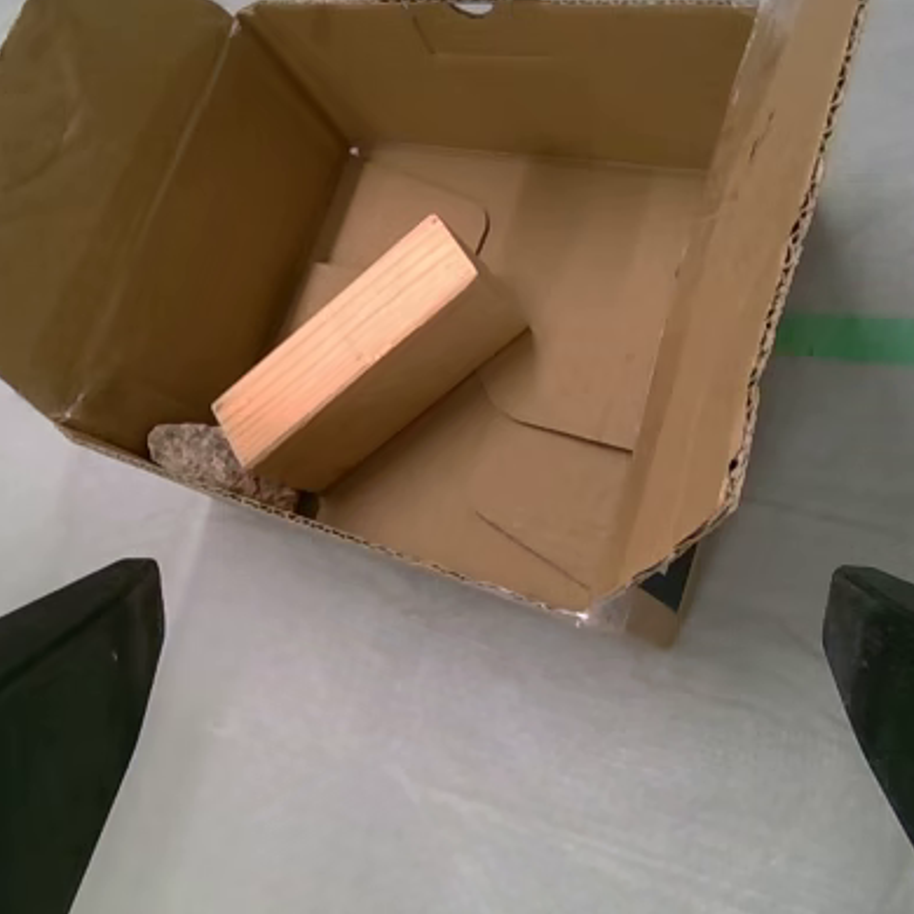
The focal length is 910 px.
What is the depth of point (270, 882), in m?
0.371
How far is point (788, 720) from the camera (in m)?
0.311
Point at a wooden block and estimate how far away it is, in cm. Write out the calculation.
Location: (425, 315)
Edge pixels: (246, 467), (478, 270)
Size in pixels = √((478 - 246)² + (467 - 270)²) = 304 px
Real size ≈ 12.1 cm
Distance from the camera = focal length × real size / size in pixels = 910 × 12.1 / 304 = 36.2 cm
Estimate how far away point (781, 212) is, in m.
0.208
